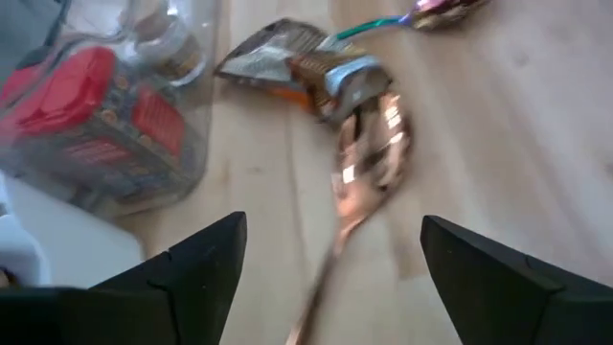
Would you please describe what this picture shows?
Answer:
A copper-coloured spoon lies on a pale wooden surface beside a crumpled shiny wrapper, with a clear plastic container holding something red to the left and dark gripper fingers at the bottom.
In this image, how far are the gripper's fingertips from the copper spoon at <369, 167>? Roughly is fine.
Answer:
~54 mm.
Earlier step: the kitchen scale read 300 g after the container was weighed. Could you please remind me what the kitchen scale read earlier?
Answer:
300 g
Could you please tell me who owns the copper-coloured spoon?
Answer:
I can't tell from the photo.
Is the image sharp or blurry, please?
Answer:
It is rather blurry.
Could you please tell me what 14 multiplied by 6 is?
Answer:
14 multiplied by 6 is 84.
